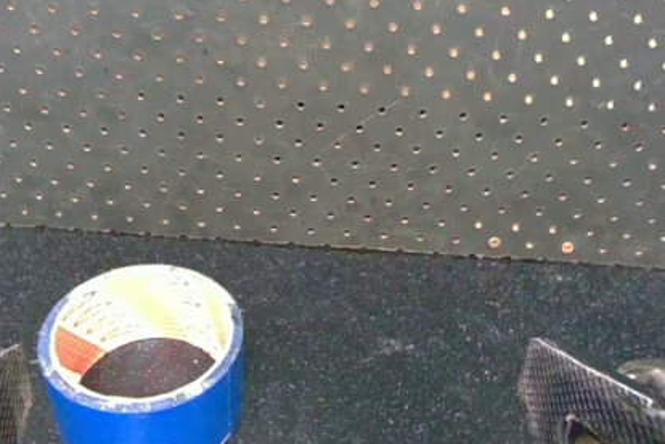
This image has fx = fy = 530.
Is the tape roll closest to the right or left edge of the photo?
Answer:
left
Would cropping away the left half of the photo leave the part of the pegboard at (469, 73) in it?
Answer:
yes
